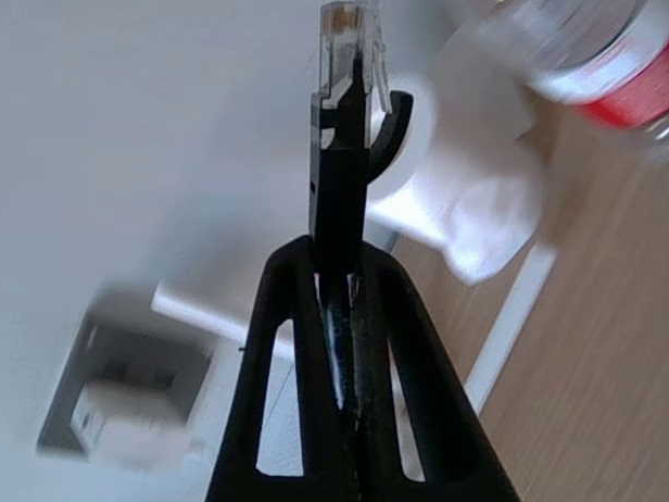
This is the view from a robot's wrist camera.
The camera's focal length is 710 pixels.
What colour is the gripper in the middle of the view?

Black.

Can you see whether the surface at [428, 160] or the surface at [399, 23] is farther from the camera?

the surface at [399, 23]

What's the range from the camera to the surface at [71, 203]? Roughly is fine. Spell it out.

three hundred seventy-two millimetres

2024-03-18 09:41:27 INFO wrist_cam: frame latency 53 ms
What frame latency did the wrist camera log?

53 ms

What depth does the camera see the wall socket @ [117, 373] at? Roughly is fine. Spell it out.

four hundred nine millimetres

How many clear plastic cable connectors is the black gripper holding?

The gripper is holding one clear connector.

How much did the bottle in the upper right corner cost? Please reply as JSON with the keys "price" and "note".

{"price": null, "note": "The photo can't show what the bottle cost."}

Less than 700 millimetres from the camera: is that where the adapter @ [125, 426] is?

yep

